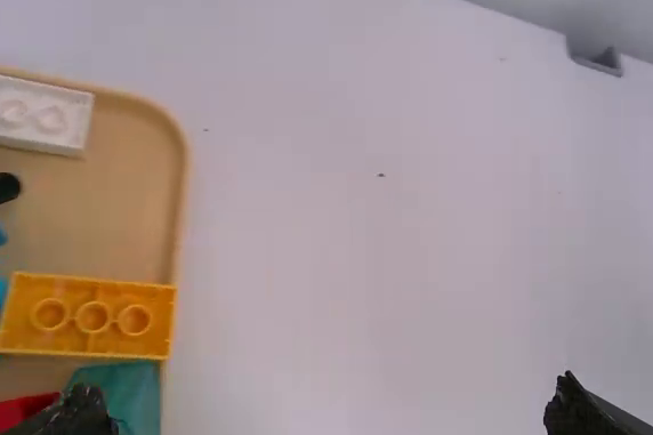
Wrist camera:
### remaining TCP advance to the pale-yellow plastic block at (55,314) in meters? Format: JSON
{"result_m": 0.080}

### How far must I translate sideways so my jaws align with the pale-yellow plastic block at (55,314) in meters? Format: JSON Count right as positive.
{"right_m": -0.108}

